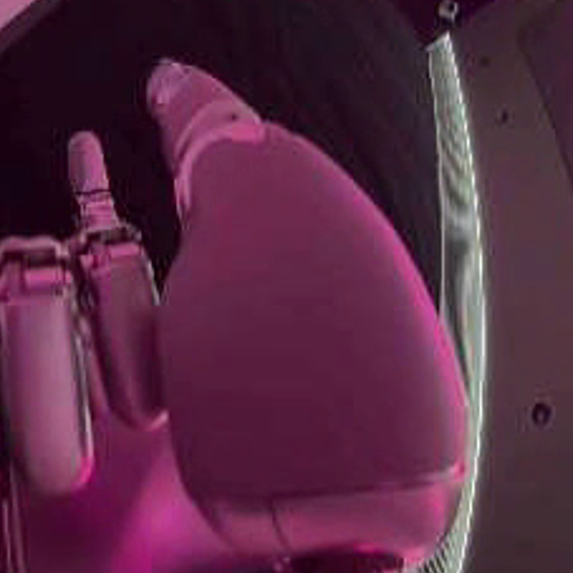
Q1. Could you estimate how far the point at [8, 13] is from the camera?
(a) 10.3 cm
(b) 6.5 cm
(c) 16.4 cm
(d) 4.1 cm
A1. c

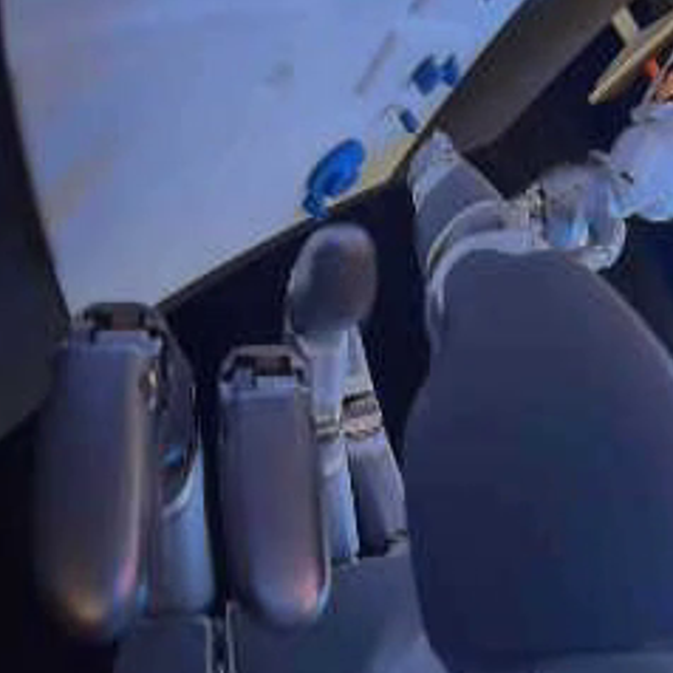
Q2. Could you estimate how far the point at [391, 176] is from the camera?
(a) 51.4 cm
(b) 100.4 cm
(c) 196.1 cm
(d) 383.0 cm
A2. a

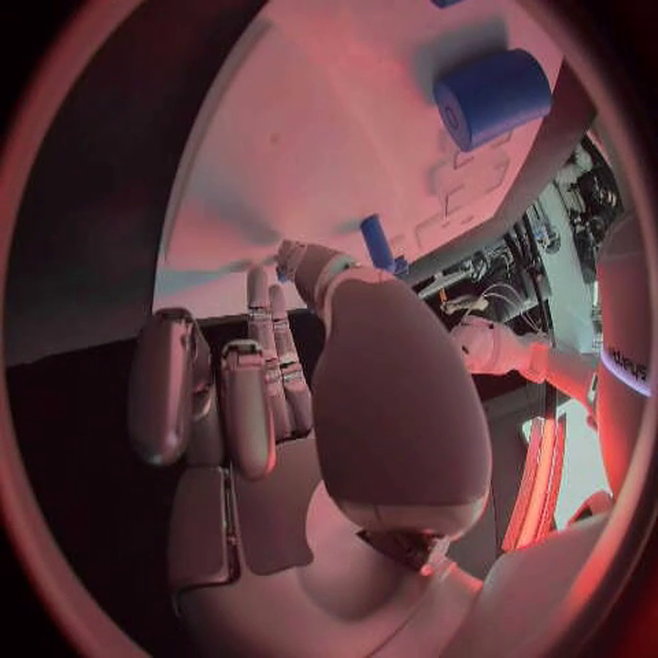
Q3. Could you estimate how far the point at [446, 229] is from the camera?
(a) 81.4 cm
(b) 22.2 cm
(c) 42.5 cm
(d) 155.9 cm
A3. b

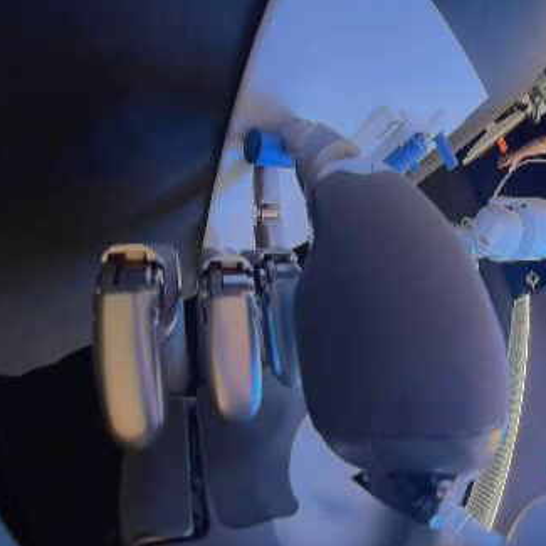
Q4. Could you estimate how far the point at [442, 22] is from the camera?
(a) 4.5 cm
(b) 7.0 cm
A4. b

